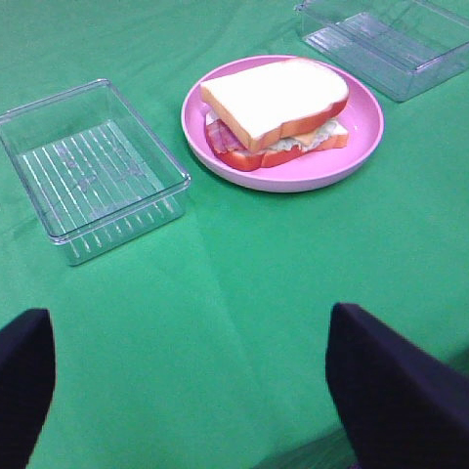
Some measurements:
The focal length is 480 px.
the bread slice at column 272, row 102 horizontal side vs hand ... right
end effector approach offset of the plate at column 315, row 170 (inches) ... 15
the bread slice at column 272, row 102 approach depth from the jaw tips (inches) ... 16
